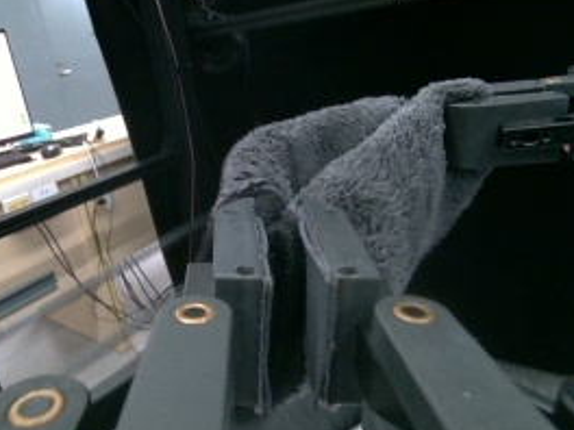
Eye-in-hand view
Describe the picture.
Dark robot gripper jaws are at a fluffy grey cloth that another gripper holds on the right, with a desk and part of a monitor in the background at left.

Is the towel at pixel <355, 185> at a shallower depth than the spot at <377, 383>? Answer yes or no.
no

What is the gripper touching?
The near gripper's jaws are at a fluffy grey cloth.

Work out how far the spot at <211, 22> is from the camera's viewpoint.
about 1.258 m

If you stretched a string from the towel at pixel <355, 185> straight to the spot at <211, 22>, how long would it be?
about 1.262 m

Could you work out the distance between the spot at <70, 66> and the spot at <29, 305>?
about 3.858 m

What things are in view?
Grippers, grey cloth, desk, monitor, cables, dark frame

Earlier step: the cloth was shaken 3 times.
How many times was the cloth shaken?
It was shaken 3 times.

